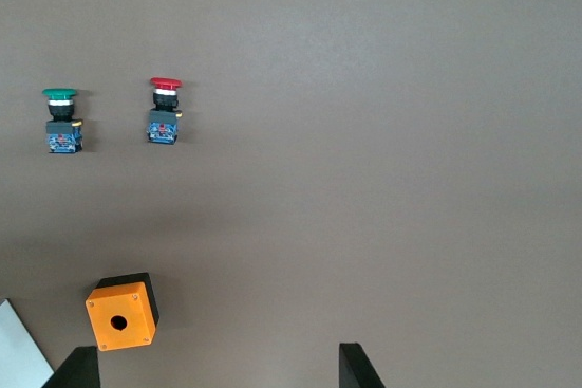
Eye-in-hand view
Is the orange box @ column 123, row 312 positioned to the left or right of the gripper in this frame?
Going by the photo, left.
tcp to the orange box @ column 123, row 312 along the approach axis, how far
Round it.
36cm in the pointing direction.
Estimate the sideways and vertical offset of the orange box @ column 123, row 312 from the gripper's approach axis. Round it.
It's 15cm to the left and 13cm down.
